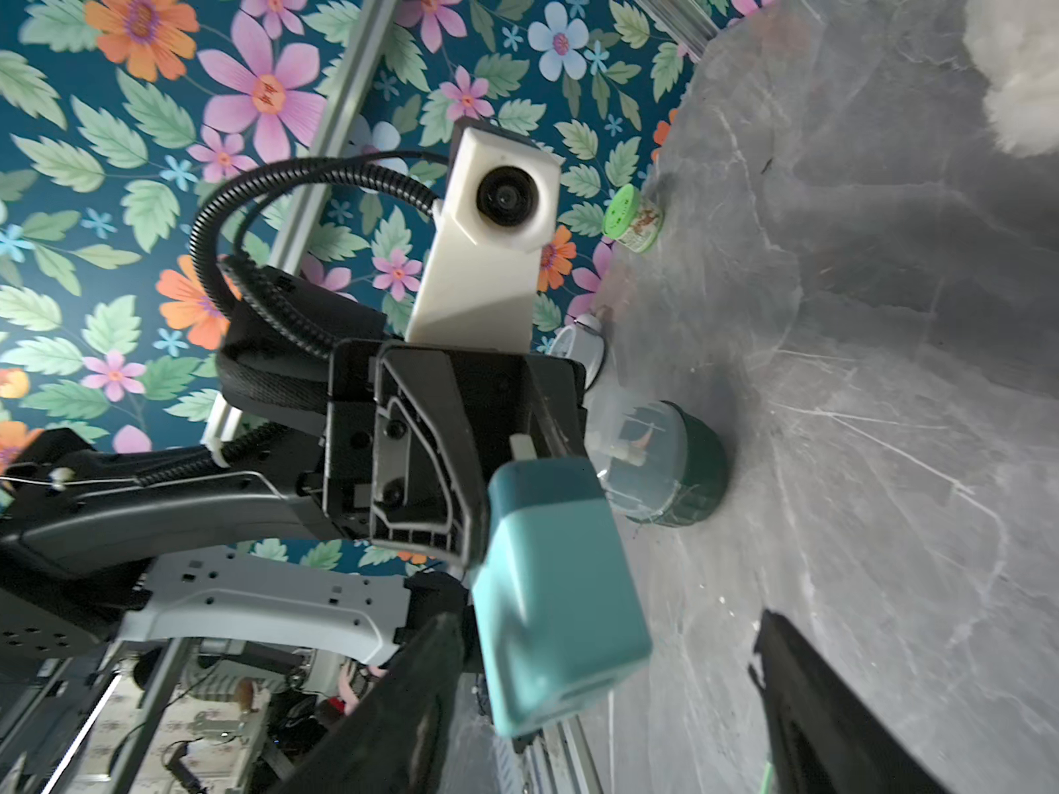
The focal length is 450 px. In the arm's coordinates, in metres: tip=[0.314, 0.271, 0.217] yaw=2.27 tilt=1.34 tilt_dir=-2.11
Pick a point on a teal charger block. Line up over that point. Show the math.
Teal charger block: pixel (563, 630)
Spot straight below the gripper: (597, 640)
Gap right in the picture ≈ 0.004 m
Gap up in the picture ≈ 0.000 m
Picture right, in the arm's axes = (cos(yaw), sin(yaw)) = (cos(2.27), sin(2.27)) = (-0.644, 0.765)
Picture up, in the arm's axes = (-sin(yaw), cos(yaw)) = (-0.765, -0.644)
Move = gap right · picture right + gap up · picture up = 0.004 · (-0.644, 0.765) + 0.000 · (-0.765, -0.644) = (-0.003, 0.003) m
Goal = tip + move = (0.314, 0.271) + (-0.003, 0.003) = (0.311, 0.274) m
Length of the move = √((-0.003)² + 0.003²) = 0.004 m
Lined up to begin with (within 0.02 m)? 0.004 < 0.02, so yes
